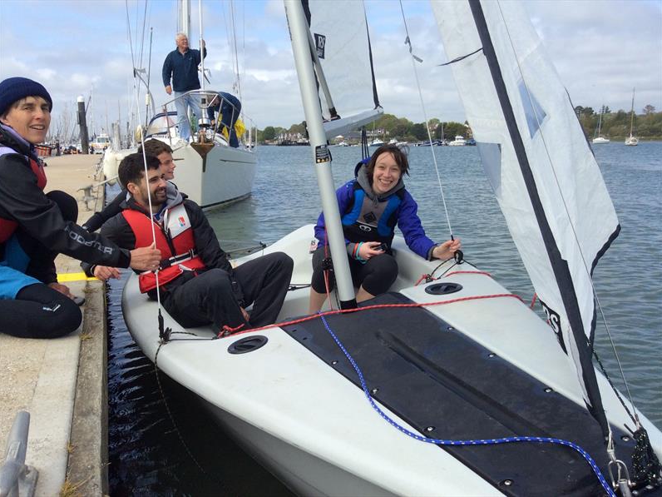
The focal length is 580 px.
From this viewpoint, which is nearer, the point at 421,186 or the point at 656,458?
the point at 656,458

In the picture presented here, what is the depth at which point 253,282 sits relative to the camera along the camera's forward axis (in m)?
3.18

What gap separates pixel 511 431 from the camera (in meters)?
1.81

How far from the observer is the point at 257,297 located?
10.5 feet

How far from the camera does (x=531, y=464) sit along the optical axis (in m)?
1.67

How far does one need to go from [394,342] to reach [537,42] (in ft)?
4.06

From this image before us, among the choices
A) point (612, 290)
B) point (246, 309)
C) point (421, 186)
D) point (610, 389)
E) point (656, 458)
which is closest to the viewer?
point (656, 458)

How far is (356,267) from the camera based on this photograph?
3461mm

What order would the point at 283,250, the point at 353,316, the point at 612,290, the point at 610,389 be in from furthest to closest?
the point at 612,290, the point at 283,250, the point at 353,316, the point at 610,389

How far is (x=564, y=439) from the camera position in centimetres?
176

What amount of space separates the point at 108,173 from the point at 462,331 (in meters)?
14.9

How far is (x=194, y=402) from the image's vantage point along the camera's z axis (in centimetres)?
324

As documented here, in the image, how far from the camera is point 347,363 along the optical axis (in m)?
2.25

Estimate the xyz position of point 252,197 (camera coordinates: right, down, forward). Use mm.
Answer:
(-2062, -1331, 15281)

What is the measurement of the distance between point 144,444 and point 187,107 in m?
8.00

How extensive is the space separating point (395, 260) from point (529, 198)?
1.72m

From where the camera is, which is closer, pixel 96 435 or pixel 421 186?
pixel 96 435

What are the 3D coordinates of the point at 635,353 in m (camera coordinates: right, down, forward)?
(2.30, 0.79, 4.40)

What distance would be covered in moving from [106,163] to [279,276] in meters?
14.6

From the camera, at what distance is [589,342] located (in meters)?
1.71

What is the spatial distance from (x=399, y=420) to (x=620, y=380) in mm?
2756

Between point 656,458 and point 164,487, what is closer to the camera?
point 656,458

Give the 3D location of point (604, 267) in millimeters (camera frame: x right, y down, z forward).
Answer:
(3189, 223, 6801)
